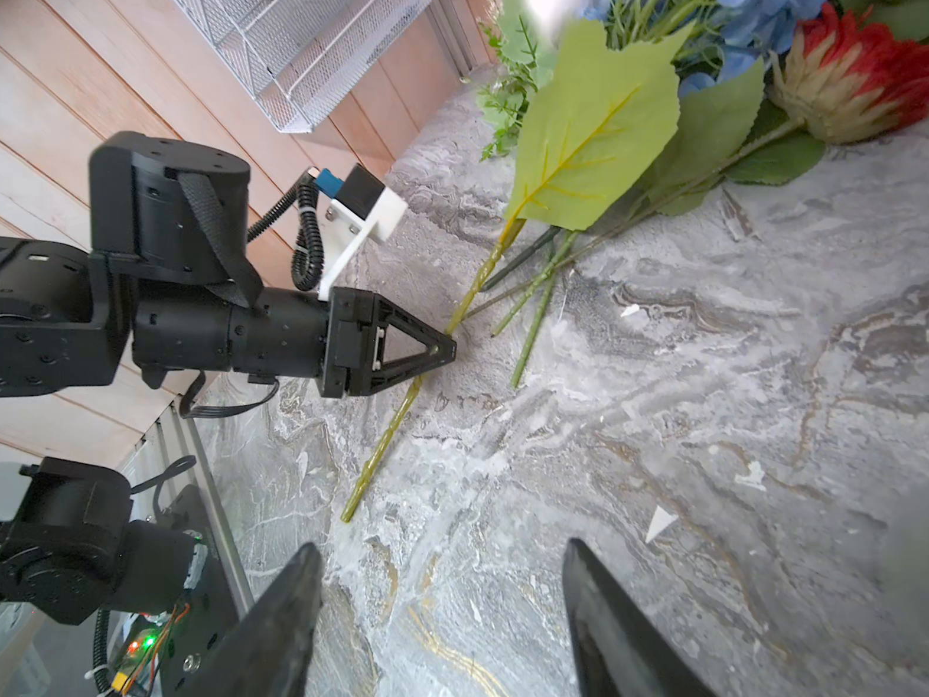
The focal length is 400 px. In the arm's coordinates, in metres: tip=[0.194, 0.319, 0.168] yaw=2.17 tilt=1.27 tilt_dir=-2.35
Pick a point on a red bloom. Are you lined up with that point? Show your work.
Red bloom: at (858, 85)
Spot straight below the gripper: (600, 644)
Offset right in the image ≈ 0.220 m
Offset up in the image ≈ 0.217 m
Image right, in the arm's axes = (cos(yaw), sin(yaw)) = (cos(2.17), sin(2.17)) = (-0.564, 0.826)
Image up, in the arm's axes = (-sin(yaw), cos(yaw)) = (-0.826, -0.564)
Move = offset right × image right + offset up × image up = 0.220 × (-0.564, 0.826) + 0.217 × (-0.826, -0.564) = (-0.303, 0.059) m
Target = tip + move = (0.194, 0.319) + (-0.303, 0.059) = (-0.109, 0.378) m
Length of the move = √((-0.303)² + 0.059²) = 0.309 m
Lined up (within 0.02 m)? 0.309 ≥ 0.02, so no
